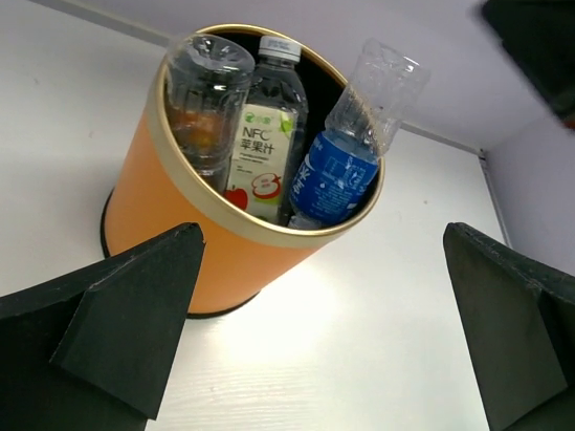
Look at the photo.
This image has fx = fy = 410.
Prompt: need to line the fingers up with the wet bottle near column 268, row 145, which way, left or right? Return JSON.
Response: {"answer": "left"}

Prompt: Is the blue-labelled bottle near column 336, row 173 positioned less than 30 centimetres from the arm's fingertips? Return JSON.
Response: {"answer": true}

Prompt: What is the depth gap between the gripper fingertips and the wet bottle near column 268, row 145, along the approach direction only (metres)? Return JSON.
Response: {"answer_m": 0.187}

